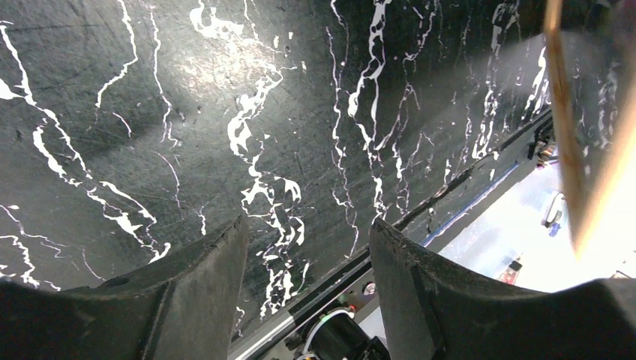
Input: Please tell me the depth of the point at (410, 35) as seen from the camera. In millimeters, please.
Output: about 283 mm
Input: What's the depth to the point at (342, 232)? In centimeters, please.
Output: about 35.0 cm
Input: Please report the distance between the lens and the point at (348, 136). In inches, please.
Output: about 11.5 in
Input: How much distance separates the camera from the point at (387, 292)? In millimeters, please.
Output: about 111 mm
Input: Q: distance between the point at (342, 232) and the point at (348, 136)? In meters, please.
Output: about 0.111 m
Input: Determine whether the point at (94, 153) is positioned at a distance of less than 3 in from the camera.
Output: no
